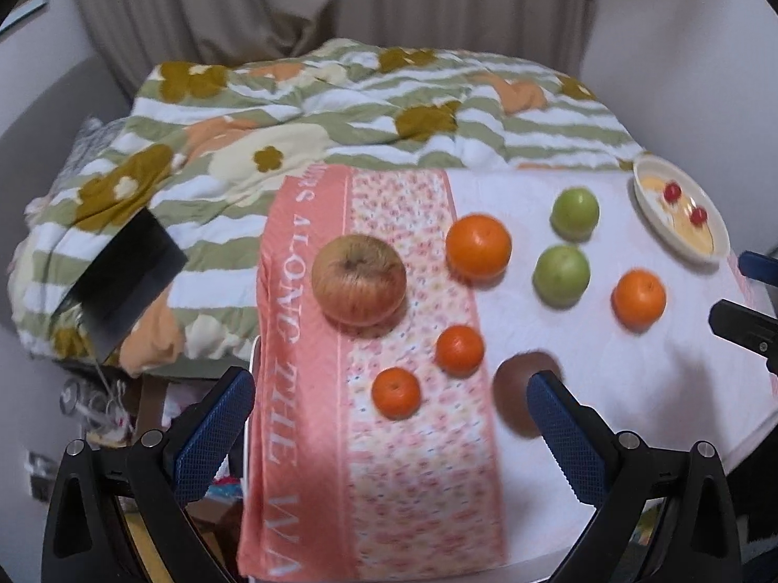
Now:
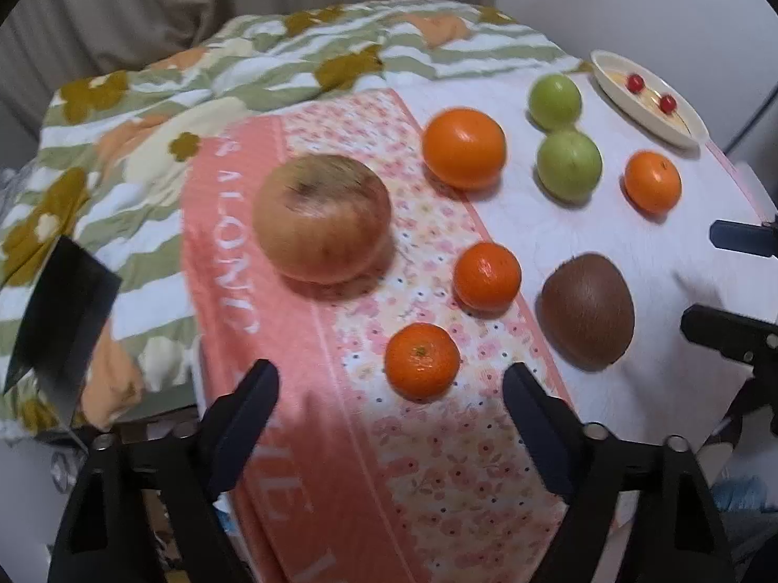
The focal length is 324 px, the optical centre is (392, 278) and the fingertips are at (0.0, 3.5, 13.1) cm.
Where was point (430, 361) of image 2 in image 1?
[399, 394]
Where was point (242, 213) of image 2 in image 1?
[305, 255]
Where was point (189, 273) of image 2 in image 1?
[259, 290]
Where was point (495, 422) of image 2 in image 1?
[436, 449]
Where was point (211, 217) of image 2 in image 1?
[283, 251]
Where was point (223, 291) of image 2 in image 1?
[280, 308]
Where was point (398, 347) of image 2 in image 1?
[380, 379]
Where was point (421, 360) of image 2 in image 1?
[392, 392]
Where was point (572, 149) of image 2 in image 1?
[561, 264]
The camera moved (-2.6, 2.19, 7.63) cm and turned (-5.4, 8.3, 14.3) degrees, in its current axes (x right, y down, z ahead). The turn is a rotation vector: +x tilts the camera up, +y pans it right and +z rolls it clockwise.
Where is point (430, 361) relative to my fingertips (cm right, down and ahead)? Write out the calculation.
In image 1: (399, 394)
Lens distortion: small
Corrected for the turn = (399, 394) rotated by (5.4, -8.3, -14.3) degrees = (377, 362)
Shift in x = 377 - 430 = -53 px
Pixels from centre = 377 - 392 = -15 px
Depth = (focal length · move right - pixels from centre · move ahead) / shift = (324 · (-2.6) - (-15) · 7.63) / (-53) = (-842.4 - (-114.45)) / (-53) = -727.95 / (-53) = 13.7 cm
Right of the camera = (x - centre x) · depth / focal length = (430 - 392) · 13.7 / 324 = 1.6 cm
Down from the camera = (y - centre y) · depth / focal length = (361 - 278) · 13.7 / 324 = 3.5 cm
From the fingertips = (right, down, depth) - fingertips = (1.6, 3.5, 13.7) - (0.0, 3.5, 13.1) = (1.6, 0.0, 0.6) cm
Between the fingers? maybe
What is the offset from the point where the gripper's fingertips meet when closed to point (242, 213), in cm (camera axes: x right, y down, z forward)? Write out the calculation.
In image 1: (305, 255)
Lens distortion: too large to triangulate
Depth by eye ≈ 20.0 cm
Right of the camera ≈ -10.2 cm
Down from the camera ≈ -4.4 cm
From the fingertips = (right, down, depth) - fingertips = (-10.2, -4.4, 20.0) - (0.0, 3.5, 13.1) = (-10.2, -7.9, 6.9) cm
Between the fingers? no
